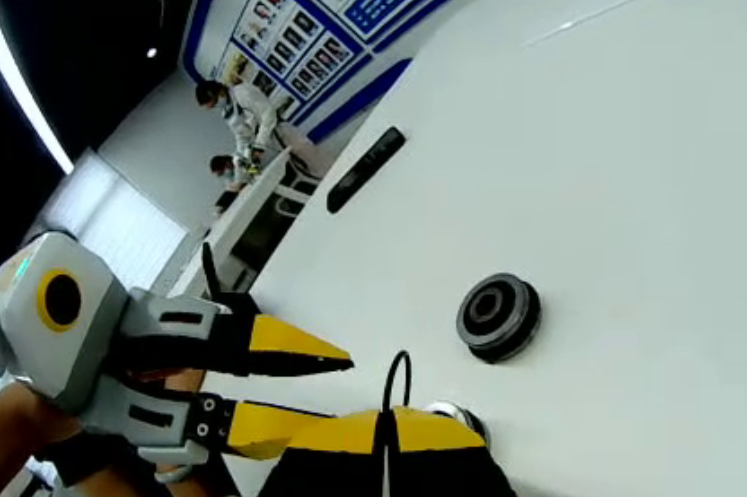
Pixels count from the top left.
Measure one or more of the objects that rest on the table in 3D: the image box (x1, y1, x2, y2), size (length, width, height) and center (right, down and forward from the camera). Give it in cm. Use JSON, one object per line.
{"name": "black metal pulley", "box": [456, 273, 540, 362], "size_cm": [4.2, 3.8, 2.2], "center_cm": [6.4, 3.6, 18.3]}

